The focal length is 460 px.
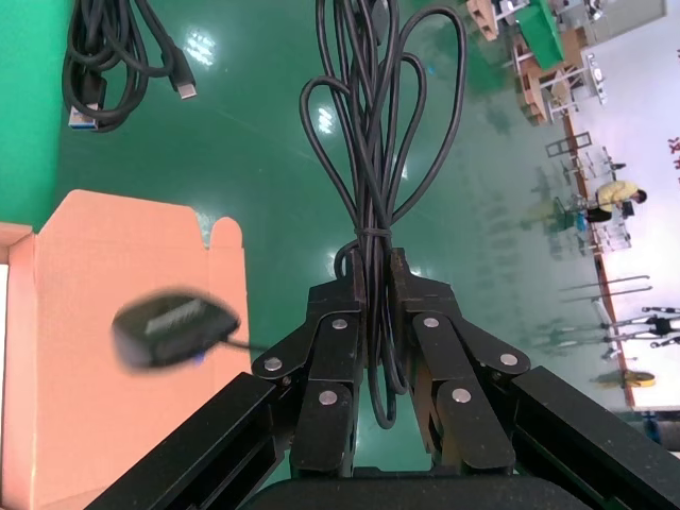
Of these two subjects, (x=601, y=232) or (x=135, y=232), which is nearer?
(x=135, y=232)

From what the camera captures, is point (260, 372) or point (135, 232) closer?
point (260, 372)

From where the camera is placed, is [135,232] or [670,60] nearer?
[135,232]

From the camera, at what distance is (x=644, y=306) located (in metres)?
5.23

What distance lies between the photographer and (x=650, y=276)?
5.21 m

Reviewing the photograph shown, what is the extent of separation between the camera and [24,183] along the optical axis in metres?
0.46

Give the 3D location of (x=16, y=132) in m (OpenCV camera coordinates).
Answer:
(-0.324, -0.123, 0.467)

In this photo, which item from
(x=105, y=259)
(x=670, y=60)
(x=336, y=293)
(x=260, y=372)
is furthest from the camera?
(x=670, y=60)

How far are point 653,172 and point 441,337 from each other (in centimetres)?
626.2

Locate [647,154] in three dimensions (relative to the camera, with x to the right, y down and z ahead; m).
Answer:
(3.519, -1.149, 5.218)

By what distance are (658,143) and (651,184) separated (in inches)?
17.91

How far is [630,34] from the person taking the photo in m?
5.32

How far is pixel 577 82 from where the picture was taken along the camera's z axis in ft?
18.52

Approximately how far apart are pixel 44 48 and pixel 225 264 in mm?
305

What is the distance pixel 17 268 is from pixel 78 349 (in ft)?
0.30

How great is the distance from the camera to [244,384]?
0.310ft

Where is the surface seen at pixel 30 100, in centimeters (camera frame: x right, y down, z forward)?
(-32.1, -16.0, 48.3)

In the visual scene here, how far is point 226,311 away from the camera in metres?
0.54

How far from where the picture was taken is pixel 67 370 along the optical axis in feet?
1.31

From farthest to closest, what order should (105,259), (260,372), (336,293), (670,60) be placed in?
(670,60), (105,259), (336,293), (260,372)

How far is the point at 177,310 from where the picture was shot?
1.612 ft

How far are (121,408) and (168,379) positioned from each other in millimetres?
52

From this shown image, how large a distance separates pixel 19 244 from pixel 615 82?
645.8 cm
